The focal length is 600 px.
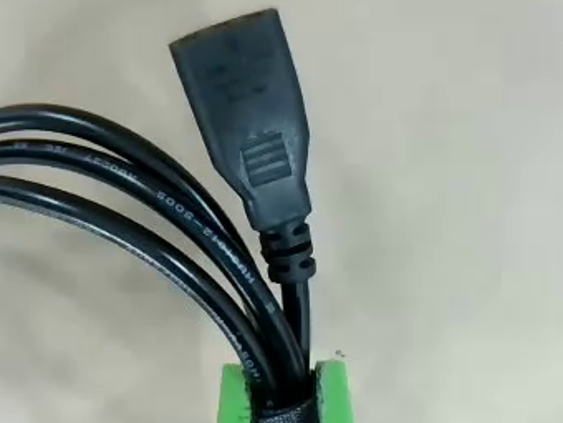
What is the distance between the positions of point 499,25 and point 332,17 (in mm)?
56

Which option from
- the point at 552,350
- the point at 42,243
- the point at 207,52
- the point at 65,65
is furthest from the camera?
the point at 552,350

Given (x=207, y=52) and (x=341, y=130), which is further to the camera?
(x=341, y=130)

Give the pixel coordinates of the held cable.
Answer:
(93, 178)

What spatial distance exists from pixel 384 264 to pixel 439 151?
4.5 centimetres

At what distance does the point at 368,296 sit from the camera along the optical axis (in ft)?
0.71

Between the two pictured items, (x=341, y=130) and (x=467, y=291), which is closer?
(x=341, y=130)

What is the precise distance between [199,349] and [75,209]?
4.34 inches

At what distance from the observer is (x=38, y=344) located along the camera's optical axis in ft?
0.72

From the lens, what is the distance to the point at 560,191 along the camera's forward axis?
0.20 metres

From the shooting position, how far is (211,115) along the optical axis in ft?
0.37

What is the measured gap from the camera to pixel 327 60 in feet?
0.61

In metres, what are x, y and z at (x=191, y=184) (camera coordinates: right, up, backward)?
(-0.020, 0.006, -0.132)

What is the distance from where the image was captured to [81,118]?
13.1cm

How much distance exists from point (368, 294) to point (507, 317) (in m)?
0.06

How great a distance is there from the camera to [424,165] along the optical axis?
199 millimetres

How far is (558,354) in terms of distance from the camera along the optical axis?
228 millimetres

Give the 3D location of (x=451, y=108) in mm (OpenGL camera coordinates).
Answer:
(56, 35, -193)
